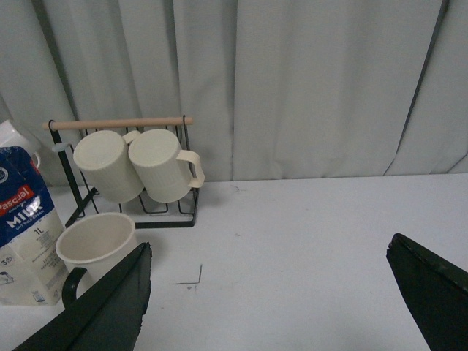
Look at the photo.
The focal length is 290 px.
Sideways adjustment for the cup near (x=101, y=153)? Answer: Left: 0.20 m.
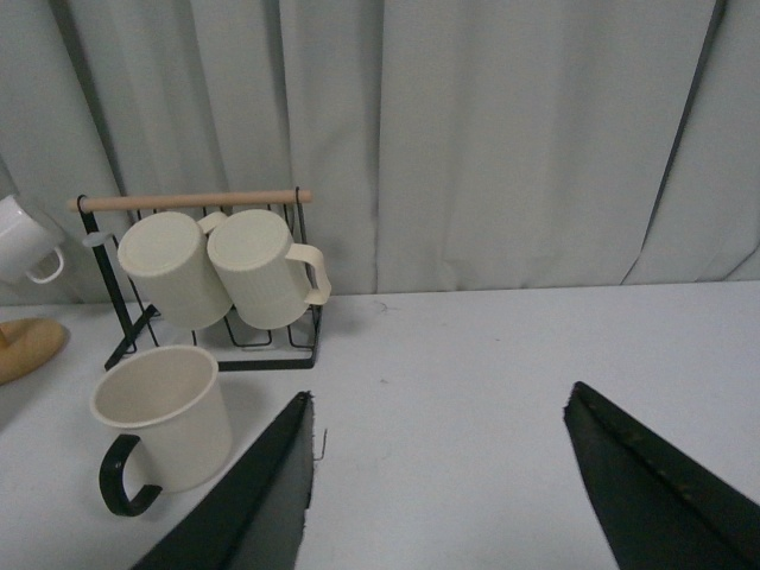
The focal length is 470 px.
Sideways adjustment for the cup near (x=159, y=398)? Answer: Left: 0.20 m.
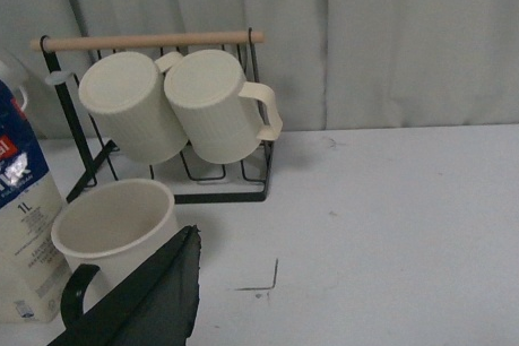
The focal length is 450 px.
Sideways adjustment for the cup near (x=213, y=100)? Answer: Left: 0.11 m.
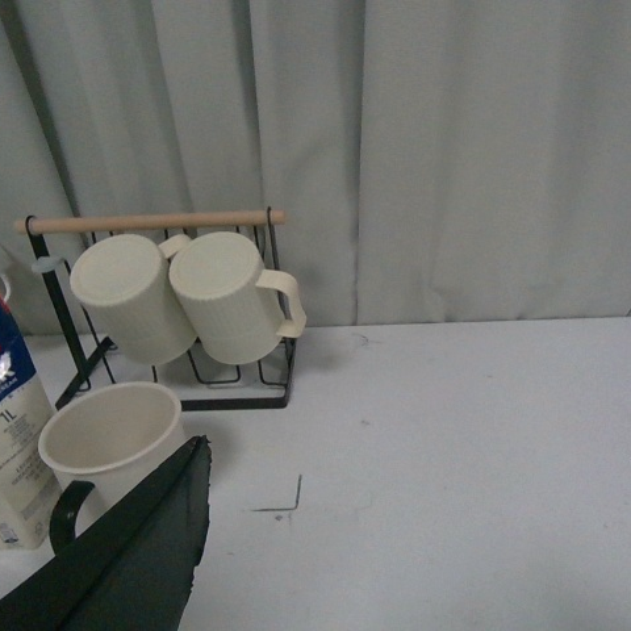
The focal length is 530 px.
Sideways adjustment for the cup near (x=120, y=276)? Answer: Left: 0.20 m.
